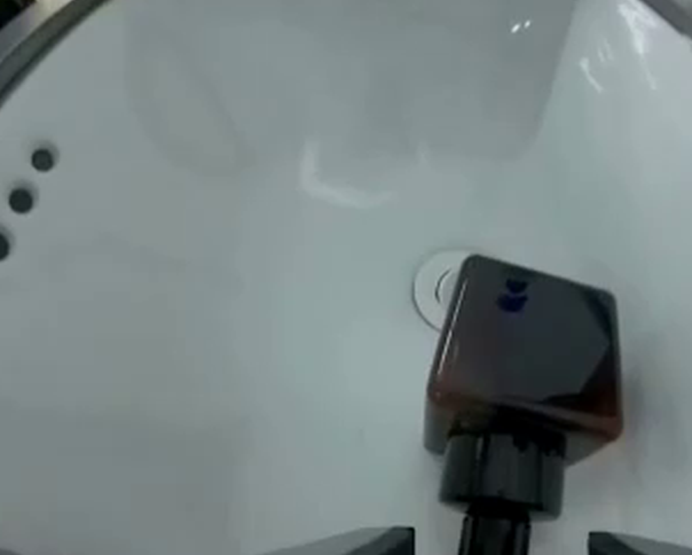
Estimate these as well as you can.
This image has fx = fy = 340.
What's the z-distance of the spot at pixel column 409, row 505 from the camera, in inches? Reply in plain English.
4.8 inches.
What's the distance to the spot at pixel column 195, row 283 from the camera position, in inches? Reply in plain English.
It's 9.0 inches away.
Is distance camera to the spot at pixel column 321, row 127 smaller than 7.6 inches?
No
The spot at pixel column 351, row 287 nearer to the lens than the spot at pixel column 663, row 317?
No
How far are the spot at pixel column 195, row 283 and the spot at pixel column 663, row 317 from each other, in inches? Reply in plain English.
About 10.0 inches apart.
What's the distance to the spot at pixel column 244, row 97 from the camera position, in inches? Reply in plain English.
I'd say 9.4 inches.
